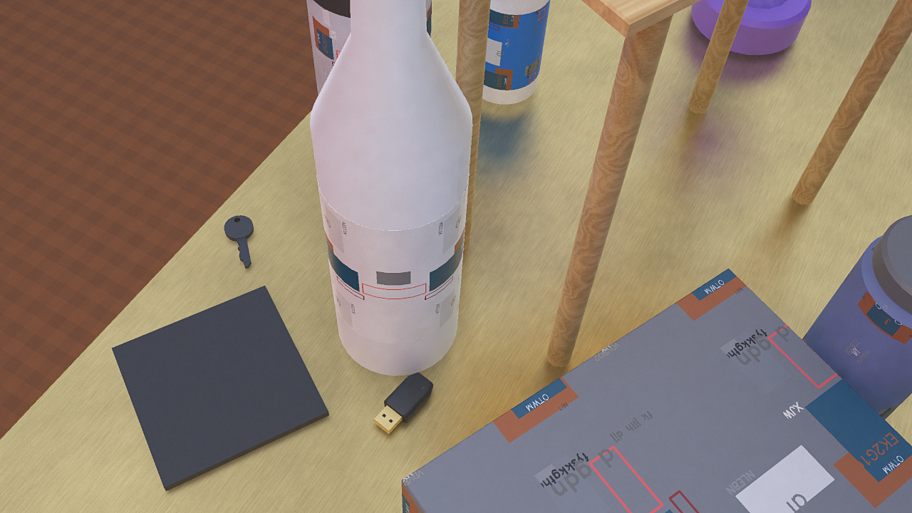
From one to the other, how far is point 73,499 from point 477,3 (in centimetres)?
34.7

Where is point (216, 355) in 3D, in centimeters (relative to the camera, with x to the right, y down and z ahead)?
(-14.6, 6.1, 55.0)

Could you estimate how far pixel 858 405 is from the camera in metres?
0.480

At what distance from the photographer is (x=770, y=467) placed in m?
0.458

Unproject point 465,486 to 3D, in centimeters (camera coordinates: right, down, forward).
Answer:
(0.5, 11.4, 44.7)

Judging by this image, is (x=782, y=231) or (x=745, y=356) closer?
(x=745, y=356)

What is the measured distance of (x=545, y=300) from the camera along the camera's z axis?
588mm

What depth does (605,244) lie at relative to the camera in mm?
616

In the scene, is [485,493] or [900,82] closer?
[485,493]

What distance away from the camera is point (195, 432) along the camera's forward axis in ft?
1.709

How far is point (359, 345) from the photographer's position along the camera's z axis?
53.5cm

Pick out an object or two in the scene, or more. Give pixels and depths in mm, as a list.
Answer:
- plug (404,402): 532 mm
- tile (217,386): 538 mm

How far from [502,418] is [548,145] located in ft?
0.858

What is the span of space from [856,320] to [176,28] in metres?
1.720

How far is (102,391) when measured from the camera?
0.539 metres

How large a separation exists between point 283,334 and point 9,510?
0.178m

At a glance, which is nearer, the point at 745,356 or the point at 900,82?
the point at 745,356

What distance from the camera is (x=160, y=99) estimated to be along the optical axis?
1.786 m
